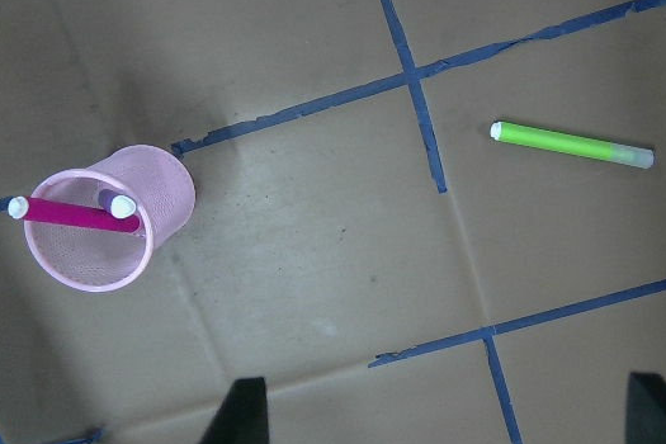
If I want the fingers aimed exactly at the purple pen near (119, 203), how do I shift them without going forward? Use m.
0.196 left; 0.019 up
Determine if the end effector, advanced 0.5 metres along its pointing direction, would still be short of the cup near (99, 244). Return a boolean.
False
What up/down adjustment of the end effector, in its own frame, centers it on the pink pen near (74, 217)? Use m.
0.005 up
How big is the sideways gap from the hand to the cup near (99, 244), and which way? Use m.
0.249 left
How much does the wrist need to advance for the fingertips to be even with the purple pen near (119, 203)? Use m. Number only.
0.228
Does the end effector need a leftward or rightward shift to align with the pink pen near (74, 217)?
left
